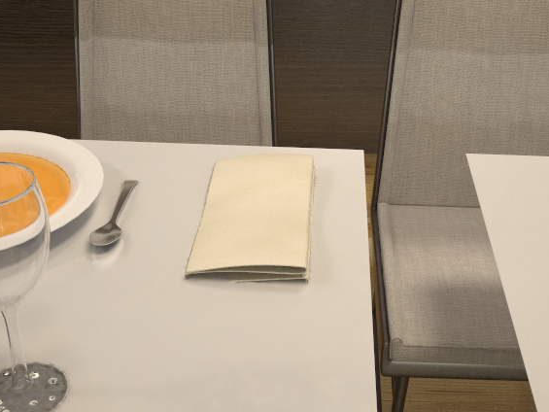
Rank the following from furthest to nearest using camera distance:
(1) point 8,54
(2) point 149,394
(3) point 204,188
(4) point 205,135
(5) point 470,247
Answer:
(1) point 8,54
(4) point 205,135
(5) point 470,247
(3) point 204,188
(2) point 149,394

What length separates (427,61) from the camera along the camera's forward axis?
1600mm

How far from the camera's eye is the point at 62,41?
277 centimetres

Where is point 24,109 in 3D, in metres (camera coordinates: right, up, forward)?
(-0.82, 0.32, 2.90)

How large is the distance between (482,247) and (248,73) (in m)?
0.55

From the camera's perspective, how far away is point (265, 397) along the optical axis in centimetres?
84

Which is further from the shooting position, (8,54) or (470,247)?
(8,54)

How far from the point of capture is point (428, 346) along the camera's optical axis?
1.34 meters

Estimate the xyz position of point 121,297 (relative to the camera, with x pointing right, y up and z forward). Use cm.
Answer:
(-17, -10, 98)

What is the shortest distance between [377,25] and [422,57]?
110 centimetres

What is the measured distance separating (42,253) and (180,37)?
3.02 ft

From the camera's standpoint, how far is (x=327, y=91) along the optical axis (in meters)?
2.79

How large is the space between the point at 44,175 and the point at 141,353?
1.23ft

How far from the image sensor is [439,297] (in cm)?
144

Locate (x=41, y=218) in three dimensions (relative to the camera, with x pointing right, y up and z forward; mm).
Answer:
(-195, -9, 744)

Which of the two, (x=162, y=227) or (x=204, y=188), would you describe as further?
(x=204, y=188)

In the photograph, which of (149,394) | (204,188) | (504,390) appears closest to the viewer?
(149,394)

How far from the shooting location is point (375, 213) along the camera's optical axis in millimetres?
1735

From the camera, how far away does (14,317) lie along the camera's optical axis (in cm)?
80

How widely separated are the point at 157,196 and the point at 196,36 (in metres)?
0.53

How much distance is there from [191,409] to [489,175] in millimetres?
592

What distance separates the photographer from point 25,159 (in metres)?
1.21

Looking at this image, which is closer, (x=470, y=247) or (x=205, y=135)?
(x=470, y=247)
